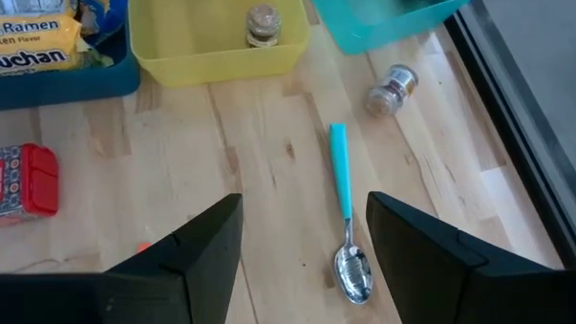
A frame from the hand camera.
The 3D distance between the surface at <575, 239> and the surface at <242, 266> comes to 383 mm.
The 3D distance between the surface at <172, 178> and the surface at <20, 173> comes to 131 mm.
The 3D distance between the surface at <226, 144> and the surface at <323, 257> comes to 163 mm.
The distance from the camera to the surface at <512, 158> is 400 mm.
